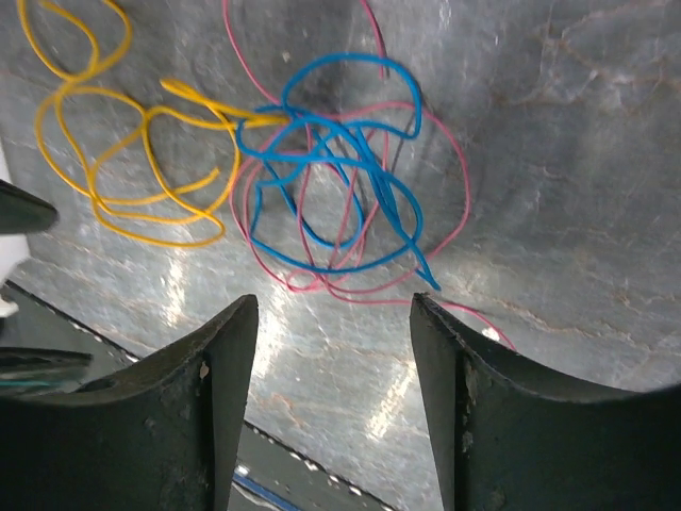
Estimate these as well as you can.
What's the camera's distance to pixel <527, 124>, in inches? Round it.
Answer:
It's roughly 5 inches from the lens.
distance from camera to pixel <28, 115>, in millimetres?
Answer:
Roughly 212 millimetres from the viewpoint.
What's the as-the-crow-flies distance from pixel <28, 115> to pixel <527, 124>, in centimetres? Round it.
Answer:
It comes to 24 centimetres.
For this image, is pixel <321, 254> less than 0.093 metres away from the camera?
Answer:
No
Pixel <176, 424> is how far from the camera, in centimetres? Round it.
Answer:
It's about 7 centimetres away.
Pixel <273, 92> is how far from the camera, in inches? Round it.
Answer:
It's about 6 inches away.
